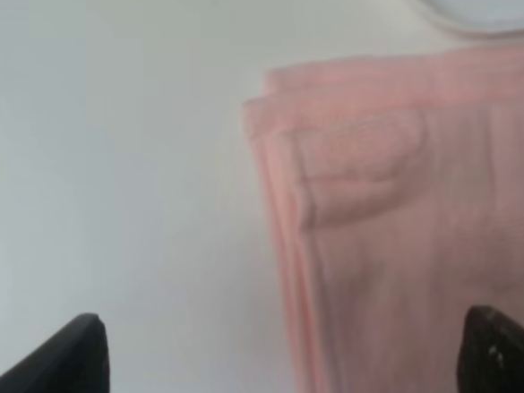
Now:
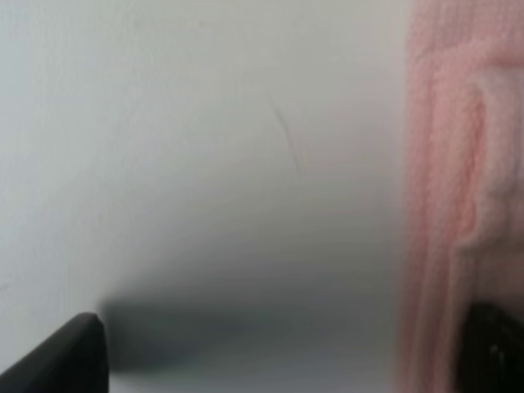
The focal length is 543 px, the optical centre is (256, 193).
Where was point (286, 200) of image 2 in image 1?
[198, 221]
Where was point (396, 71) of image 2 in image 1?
[247, 144]
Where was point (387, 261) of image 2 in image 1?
[262, 252]
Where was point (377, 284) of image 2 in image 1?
[259, 268]
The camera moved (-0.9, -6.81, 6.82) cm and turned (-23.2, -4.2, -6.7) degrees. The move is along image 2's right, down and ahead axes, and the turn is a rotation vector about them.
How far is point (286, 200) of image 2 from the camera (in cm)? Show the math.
In image 1: (198, 221)
Lens distortion: small
Without the rotation = (198, 221) rotated by (23.2, 4.2, 6.7) degrees = (246, -12)
Shift in y = -12 - 200 = -212 px
Pixels from centre = -12 - 193 = -205 px
Depth = (focal length · move down - pixels from centre · move ahead) / shift = (543 · (-6.81) - (-205) · 6.82) / (-212) = (-3697.83 - (-1398.1)) / (-212) = -2299.73 / (-212) = 10.8 cm
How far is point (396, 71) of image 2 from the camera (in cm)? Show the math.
In image 1: (247, 144)
Lens distortion: small
Without the rotation = (247, 144) rotated by (23.2, 4.2, 6.7) degrees = (310, -98)
Shift in y = -98 - 71 = -169 px
Pixels from centre = -98 - 193 = -291 px
Depth = (focal length · move down - pixels from centre · move ahead) / shift = (543 · (-6.81) - (-291) · 6.82) / (-169) = (-3697.83 - (-1984.62)) / (-169) = -1713.21 / (-169) = 10.1 cm
